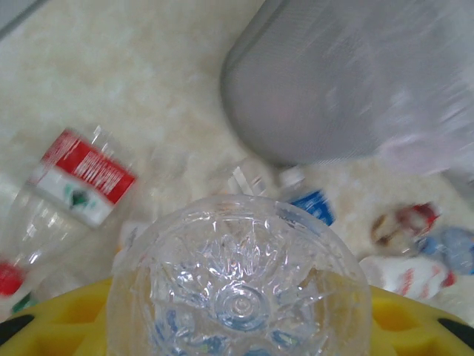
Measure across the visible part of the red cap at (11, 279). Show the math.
Actual size ≈ 2.5 cm
Endpoints: (11, 265), (11, 294)
Size in pixels = 294 − 265 = 29 px
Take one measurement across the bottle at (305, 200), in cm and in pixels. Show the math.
Actual size ≈ 9.2 cm
Endpoints: (280, 174), (329, 225)
Size in pixels = √((329 − 280)² + (225 − 174)²) = 71 px
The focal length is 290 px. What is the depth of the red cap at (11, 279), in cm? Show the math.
Distance from the camera = focal length × actual size ÷ size in pixels = 290 × 2.5 ÷ 29 = 25.0 cm
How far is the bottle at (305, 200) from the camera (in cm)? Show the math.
Distance from the camera = focal length × actual size ÷ size in pixels = 290 × 9.2 ÷ 71 = 37.6 cm
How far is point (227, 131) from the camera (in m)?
0.40
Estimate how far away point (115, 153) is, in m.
0.33
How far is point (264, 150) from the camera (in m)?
0.39
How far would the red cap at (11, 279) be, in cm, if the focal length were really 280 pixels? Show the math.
Distance from the camera = focal length × actual size ÷ size in pixels = 280 × 2.5 ÷ 29 = 24.1 cm
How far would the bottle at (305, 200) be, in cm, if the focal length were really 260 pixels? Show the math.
Distance from the camera = focal length × actual size ÷ size in pixels = 260 × 9.2 ÷ 71 = 33.7 cm
